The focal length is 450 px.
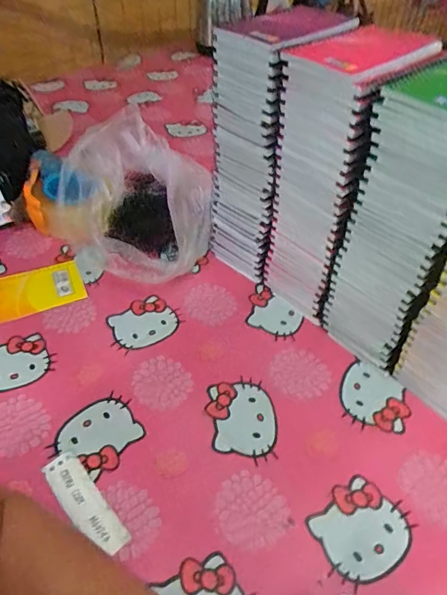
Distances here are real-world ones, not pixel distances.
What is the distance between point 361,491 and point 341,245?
9.34 inches

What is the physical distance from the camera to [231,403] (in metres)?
0.481

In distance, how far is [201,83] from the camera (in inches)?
50.16

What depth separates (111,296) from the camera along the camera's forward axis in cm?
57.8

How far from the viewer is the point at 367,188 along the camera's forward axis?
41.1 centimetres

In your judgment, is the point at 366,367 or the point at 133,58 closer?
the point at 366,367

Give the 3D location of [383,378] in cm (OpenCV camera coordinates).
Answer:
(17.8, 9.0, 50.3)

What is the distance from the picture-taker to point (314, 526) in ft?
1.298

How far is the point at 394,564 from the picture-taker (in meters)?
0.377

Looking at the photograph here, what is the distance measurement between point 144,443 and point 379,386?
25.9 cm

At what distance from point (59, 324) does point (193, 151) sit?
0.489 meters

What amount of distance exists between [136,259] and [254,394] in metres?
0.244

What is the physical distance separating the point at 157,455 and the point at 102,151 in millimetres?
484

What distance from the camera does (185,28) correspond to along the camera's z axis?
1739 millimetres

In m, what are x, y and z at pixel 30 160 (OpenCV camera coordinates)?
(-0.307, -0.218, 0.718)

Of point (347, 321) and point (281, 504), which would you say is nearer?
point (281, 504)

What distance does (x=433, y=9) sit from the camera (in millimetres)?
1858

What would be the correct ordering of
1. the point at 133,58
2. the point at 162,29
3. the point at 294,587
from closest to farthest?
the point at 294,587 < the point at 133,58 < the point at 162,29

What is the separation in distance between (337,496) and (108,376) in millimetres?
266

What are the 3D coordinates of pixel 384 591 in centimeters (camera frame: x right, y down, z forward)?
(12.9, 23.7, 36.4)

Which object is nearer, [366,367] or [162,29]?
[366,367]

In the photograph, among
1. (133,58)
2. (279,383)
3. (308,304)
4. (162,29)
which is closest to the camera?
(279,383)

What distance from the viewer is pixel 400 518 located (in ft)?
1.319
